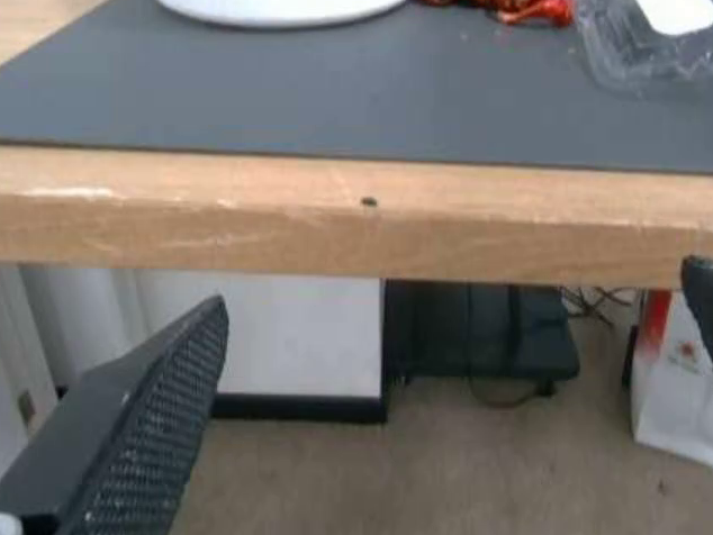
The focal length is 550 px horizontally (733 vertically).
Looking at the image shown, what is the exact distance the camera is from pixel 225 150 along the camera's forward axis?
0.743 feet

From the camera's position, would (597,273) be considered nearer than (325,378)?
Yes

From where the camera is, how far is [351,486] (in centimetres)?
107.5

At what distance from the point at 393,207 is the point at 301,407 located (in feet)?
3.355

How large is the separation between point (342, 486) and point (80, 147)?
0.920 meters

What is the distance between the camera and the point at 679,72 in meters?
0.273

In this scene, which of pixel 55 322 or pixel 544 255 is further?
pixel 55 322

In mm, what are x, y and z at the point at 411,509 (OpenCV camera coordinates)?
(105, 342, 1032)

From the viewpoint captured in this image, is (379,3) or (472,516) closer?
(379,3)

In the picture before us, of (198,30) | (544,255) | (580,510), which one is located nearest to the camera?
(544,255)

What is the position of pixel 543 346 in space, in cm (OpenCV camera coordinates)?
(42.6, 13.5, 121.1)

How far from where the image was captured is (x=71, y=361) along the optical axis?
1152 millimetres

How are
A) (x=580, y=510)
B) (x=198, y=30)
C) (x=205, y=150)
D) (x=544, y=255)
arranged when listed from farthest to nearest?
(x=580, y=510)
(x=198, y=30)
(x=205, y=150)
(x=544, y=255)

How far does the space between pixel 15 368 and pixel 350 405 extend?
60.2cm

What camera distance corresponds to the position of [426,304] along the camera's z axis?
4.302ft

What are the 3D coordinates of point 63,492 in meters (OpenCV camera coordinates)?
(-0.036, 0.021, 0.072)

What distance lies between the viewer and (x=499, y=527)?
0.995 metres

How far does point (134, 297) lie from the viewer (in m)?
1.064

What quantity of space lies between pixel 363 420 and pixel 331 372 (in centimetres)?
11.1

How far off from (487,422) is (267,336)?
0.484 metres

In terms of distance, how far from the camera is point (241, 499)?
1069mm

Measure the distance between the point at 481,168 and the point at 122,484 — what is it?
0.549 feet

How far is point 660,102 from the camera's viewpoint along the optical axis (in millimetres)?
255
